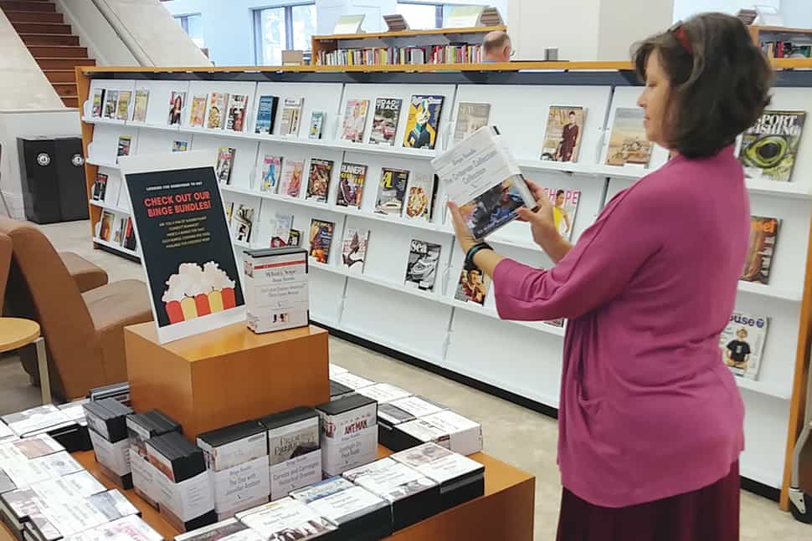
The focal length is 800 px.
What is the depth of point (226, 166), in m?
5.57
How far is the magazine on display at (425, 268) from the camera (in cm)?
421.9
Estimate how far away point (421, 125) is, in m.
4.10
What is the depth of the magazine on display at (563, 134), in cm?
351.2
